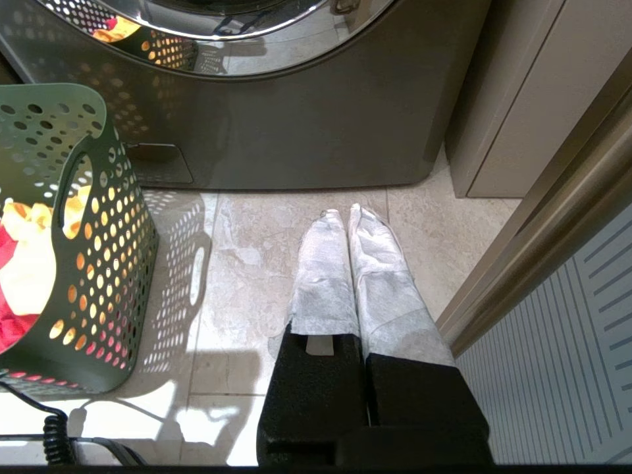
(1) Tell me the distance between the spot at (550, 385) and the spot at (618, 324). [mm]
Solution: 99
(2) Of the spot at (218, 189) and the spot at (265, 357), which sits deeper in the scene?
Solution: spot at (218, 189)
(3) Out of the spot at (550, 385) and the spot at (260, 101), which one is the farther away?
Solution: spot at (260, 101)
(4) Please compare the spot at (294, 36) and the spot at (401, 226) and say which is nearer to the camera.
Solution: spot at (294, 36)
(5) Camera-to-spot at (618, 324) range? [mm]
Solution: 251
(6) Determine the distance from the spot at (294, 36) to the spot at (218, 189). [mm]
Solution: 376
